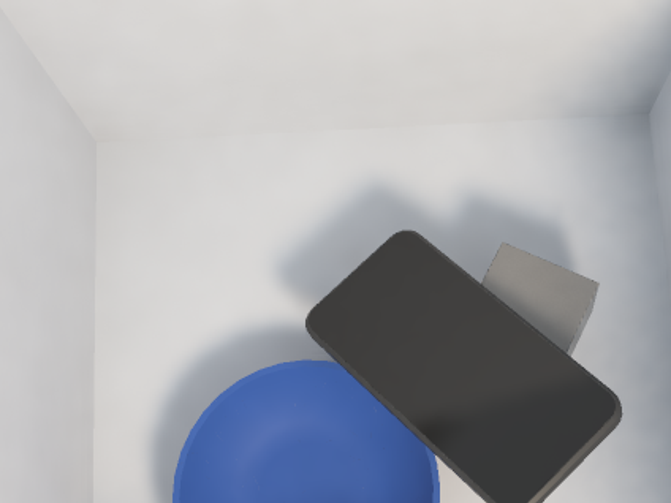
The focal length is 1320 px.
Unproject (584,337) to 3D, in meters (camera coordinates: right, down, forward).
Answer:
(0.120, 0.042, 0.632)

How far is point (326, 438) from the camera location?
623 mm

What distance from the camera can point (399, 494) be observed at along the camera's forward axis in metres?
0.610

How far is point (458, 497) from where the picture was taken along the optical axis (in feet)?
2.025

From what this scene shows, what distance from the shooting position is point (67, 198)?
0.605 m

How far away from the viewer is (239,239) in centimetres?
65.4

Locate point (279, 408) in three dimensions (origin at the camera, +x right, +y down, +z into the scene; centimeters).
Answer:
(-2.6, 7.3, 62.1)

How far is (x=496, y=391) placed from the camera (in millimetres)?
552

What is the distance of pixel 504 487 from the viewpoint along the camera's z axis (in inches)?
20.80

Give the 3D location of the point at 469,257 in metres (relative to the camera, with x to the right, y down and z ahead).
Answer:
(0.065, 0.003, 0.645)

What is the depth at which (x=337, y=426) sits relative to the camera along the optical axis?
0.623 m

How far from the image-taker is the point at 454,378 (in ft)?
1.839
